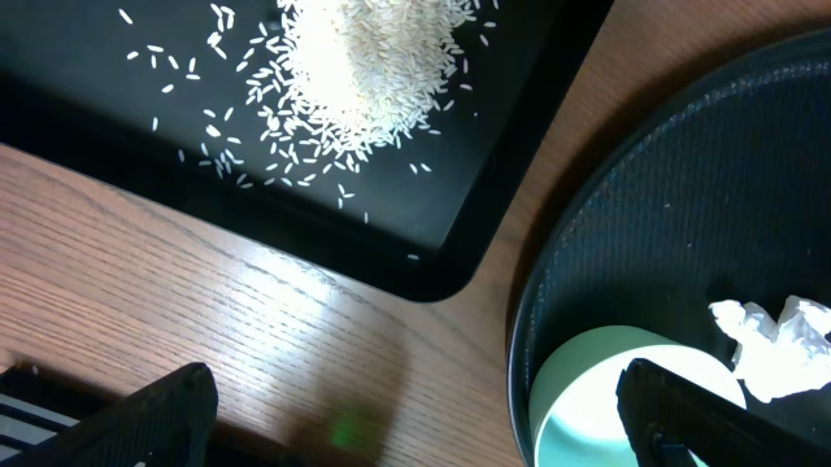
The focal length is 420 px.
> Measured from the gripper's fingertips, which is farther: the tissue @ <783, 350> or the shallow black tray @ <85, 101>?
The tissue.
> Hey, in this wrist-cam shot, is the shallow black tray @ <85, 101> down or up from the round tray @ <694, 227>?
Up.
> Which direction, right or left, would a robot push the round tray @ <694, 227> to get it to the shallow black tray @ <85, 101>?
Left.
